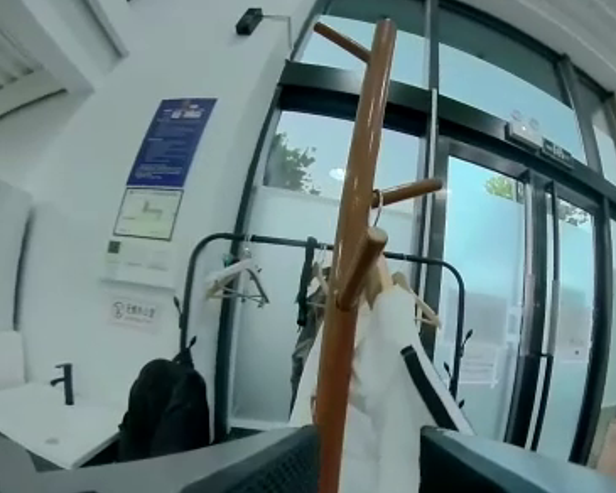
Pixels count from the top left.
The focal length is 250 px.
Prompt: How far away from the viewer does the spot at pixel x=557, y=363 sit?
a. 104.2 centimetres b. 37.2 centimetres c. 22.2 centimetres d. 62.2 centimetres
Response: a. 104.2 centimetres

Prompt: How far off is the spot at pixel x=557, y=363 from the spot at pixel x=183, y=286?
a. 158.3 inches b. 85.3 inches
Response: b. 85.3 inches

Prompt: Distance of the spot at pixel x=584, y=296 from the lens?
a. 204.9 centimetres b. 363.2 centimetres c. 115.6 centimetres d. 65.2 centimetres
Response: c. 115.6 centimetres

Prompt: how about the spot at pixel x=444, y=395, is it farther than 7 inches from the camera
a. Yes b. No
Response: b. No

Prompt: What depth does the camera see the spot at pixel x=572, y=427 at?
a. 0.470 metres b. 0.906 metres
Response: b. 0.906 metres

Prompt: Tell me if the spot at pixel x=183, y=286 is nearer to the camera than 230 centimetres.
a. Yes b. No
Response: a. Yes

